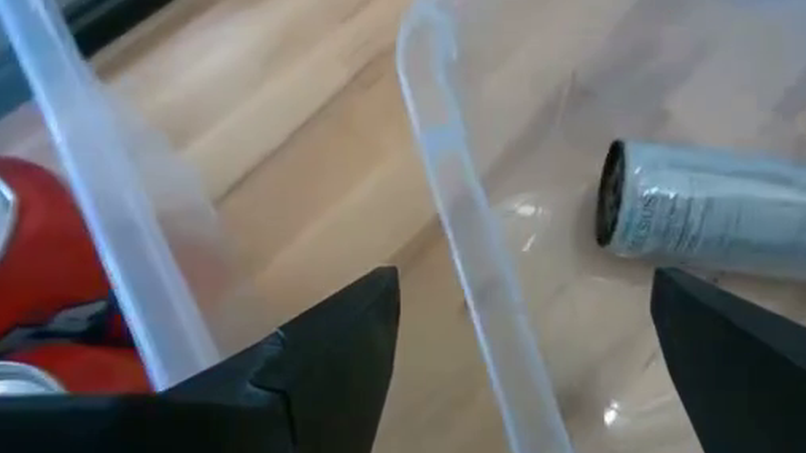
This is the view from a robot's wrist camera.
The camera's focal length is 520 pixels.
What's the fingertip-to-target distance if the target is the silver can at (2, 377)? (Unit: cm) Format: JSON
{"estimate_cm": 14.7}

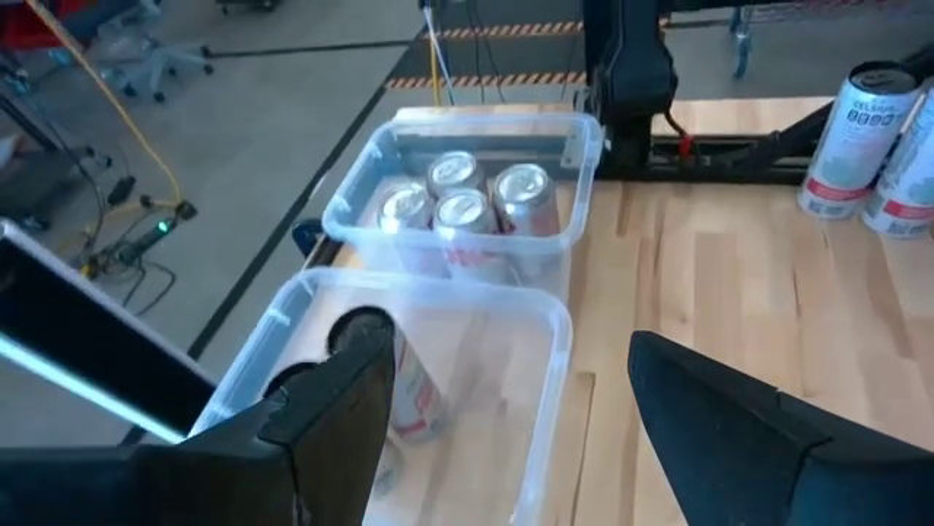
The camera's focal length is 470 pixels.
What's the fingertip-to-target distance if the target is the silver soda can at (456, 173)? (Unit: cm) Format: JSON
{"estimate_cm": 42.3}

